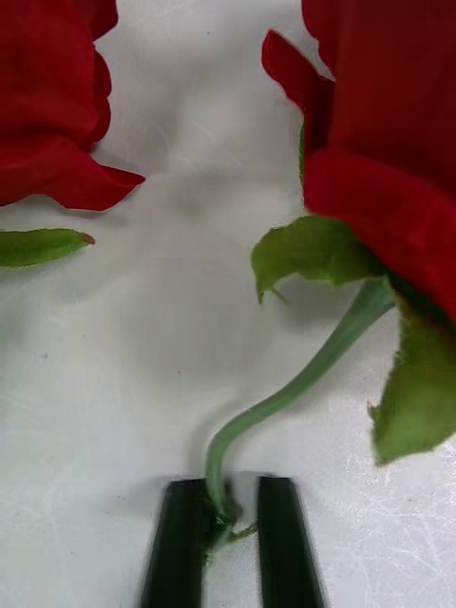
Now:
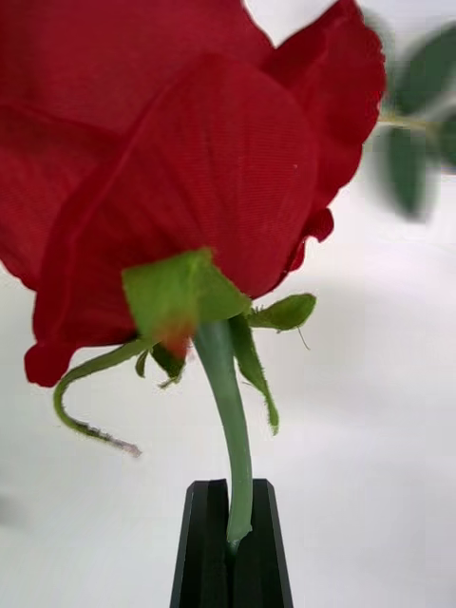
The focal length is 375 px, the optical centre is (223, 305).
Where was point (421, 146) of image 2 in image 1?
out of view
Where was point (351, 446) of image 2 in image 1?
out of view
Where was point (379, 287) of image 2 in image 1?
out of view
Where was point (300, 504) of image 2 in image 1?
out of view
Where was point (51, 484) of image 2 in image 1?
out of view
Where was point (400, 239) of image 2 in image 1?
out of view
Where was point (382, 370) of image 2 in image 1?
out of view
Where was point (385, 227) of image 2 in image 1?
out of view
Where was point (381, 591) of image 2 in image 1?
out of view
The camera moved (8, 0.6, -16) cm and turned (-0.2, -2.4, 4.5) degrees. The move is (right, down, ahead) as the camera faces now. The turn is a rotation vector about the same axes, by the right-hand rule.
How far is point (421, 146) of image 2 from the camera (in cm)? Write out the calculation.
Same point in image 1: out of view, so can't triangulate
Depth ≈ 22.3 cm
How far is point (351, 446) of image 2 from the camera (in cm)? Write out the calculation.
Same point in image 1: out of view, so can't triangulate
Depth ≈ 25.7 cm
